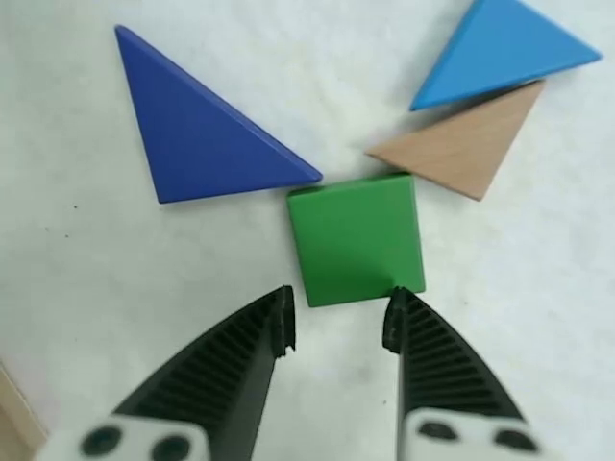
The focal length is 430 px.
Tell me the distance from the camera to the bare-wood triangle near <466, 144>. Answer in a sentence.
From the look of it, the bare-wood triangle near <466, 144> is 0.112 m from the camera.
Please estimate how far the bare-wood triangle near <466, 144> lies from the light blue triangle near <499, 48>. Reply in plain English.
Straight-line distance, the bare-wood triangle near <466, 144> to the light blue triangle near <499, 48>: 0.023 m.
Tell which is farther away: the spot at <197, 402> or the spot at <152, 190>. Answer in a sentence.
Of the spot at <197, 402> and the spot at <152, 190>, the one farther from the camera is the spot at <152, 190>.
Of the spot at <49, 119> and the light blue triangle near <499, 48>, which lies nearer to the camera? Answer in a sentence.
Between the spot at <49, 119> and the light blue triangle near <499, 48>, the lens is nearest to the light blue triangle near <499, 48>.
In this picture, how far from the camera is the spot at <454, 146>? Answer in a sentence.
The camera depth at the spot at <454, 146> is 0.113 m.
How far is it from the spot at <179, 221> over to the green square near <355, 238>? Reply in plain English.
Straight-line distance, the spot at <179, 221> to the green square near <355, 238>: 0.055 m.
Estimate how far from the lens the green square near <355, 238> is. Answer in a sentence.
The distance between the lens and the green square near <355, 238> is 0.122 m.
